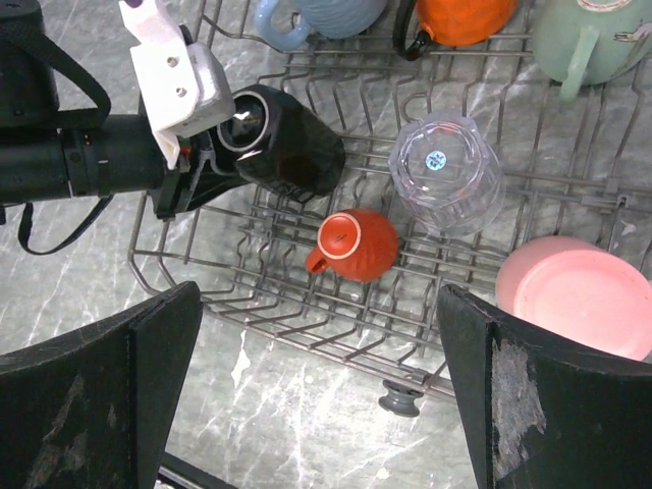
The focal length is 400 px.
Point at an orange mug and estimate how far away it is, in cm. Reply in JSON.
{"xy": [357, 238], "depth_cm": 31.4}
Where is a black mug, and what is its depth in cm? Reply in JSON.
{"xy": [286, 150], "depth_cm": 30.5}
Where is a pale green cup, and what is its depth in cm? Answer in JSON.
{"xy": [587, 41], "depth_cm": 27.0}
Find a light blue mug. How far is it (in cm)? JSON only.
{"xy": [338, 19], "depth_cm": 36.7}
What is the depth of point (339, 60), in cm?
41.1
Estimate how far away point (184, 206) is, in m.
0.323
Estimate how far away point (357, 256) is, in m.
0.319
